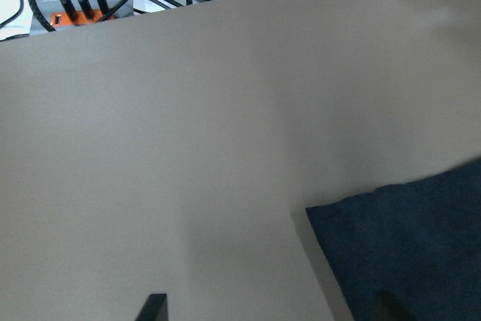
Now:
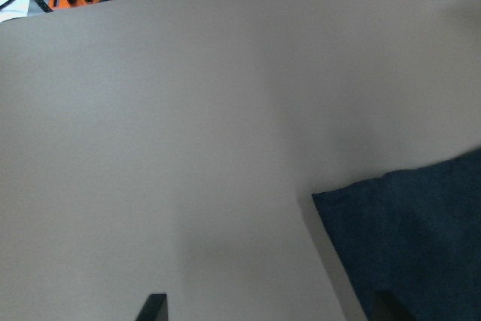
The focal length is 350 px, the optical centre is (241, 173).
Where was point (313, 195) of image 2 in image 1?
[307, 209]
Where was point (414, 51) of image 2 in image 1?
[404, 68]
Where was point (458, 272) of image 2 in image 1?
[446, 284]
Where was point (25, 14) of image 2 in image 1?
[28, 31]
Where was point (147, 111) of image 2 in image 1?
[146, 127]
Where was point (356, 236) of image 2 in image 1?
[348, 249]
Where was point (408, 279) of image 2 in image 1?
[398, 291]
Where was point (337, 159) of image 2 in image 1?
[330, 174]
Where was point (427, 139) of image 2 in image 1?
[417, 154]
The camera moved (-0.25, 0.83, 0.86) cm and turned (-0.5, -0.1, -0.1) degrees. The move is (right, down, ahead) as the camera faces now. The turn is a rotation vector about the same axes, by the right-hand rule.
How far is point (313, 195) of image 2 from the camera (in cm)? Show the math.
Same point in image 1: (307, 209)
Lens distortion: small
Corrected for the turn = (307, 209) rotated by (0.5, 0.1, 0.1) degrees = (308, 206)
Shift in y = 206 - 195 = 11 px
Pixels from centre = 206 - 173 = 33 px
Depth = (focal length × move down - pixels from centre × move ahead) / shift = (350 × 0.83 - 33 × 0.86) / 11 = (290.5 - 28.38) / 11 = 262.12 / 11 = 23.8 cm
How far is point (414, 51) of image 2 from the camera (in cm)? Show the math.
Same point in image 1: (404, 68)
Lens distortion: small
Corrected for the turn = (404, 68) rotated by (0.5, 0.1, 0.1) degrees = (405, 65)
Shift in y = 65 - 51 = 14 px
Pixels from centre = 65 - 173 = -108 px
Depth = (focal length × move down - pixels from centre × move ahead) / shift = (350 × 0.83 - (-108) × 0.86) / 14 = (290.5 - (-92.88)) / 14 = 383.38 / 14 = 27.4 cm
